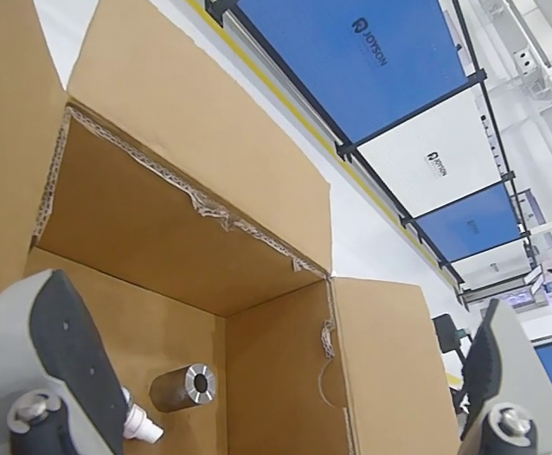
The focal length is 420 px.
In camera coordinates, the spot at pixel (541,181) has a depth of 580.5 centimeters.
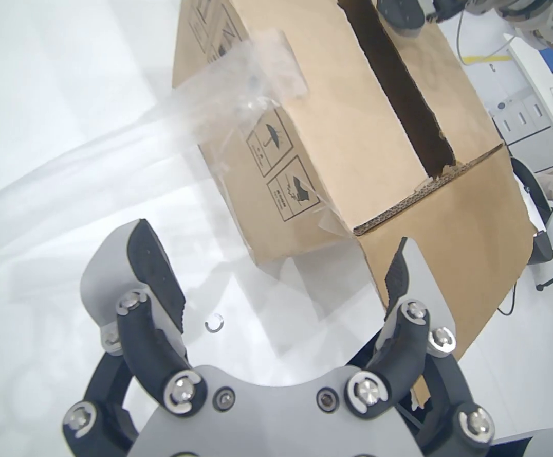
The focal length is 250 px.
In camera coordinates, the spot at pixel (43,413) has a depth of 18.0 centimeters.
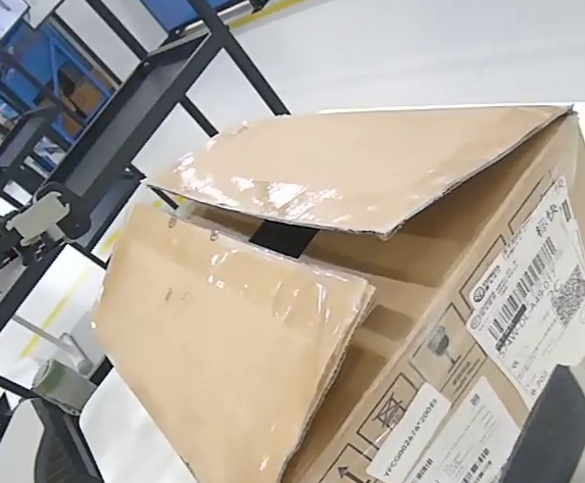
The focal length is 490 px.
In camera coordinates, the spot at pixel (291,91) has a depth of 270.6 centimeters.
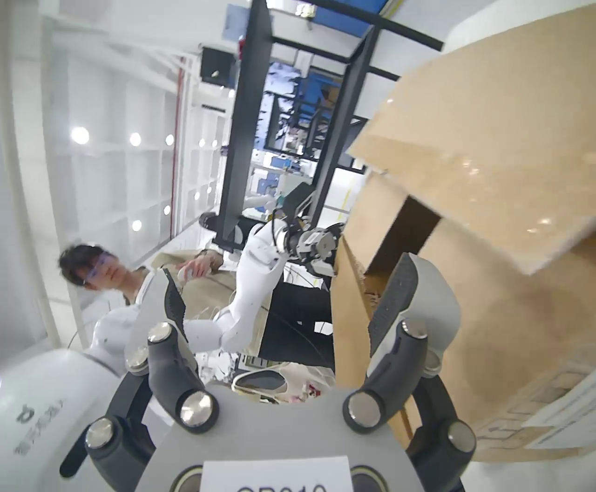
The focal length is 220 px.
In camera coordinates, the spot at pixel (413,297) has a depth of 7.7 centimeters.
